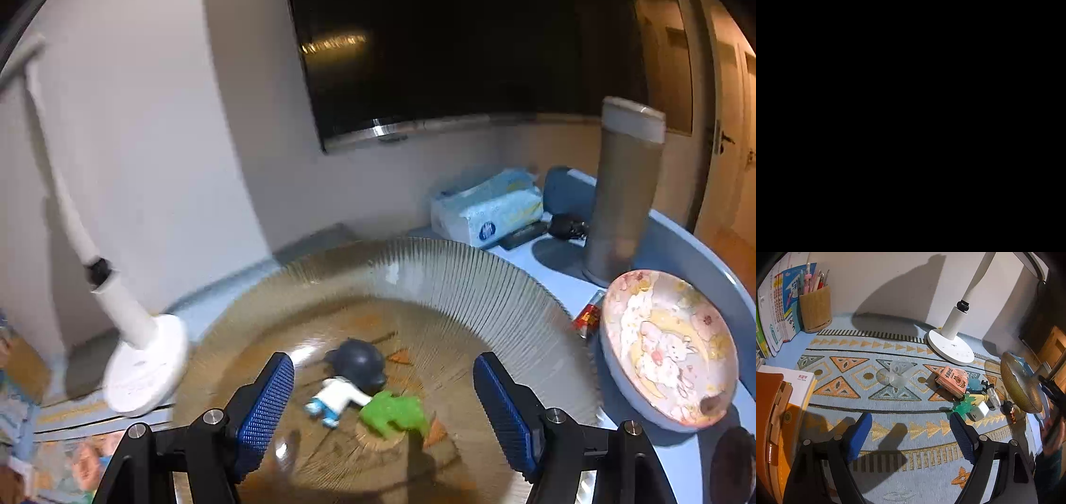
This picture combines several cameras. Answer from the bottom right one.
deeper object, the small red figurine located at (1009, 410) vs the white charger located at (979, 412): small red figurine
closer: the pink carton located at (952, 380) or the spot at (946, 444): spot at (946, 444)
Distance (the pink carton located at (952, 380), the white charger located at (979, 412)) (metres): 0.079
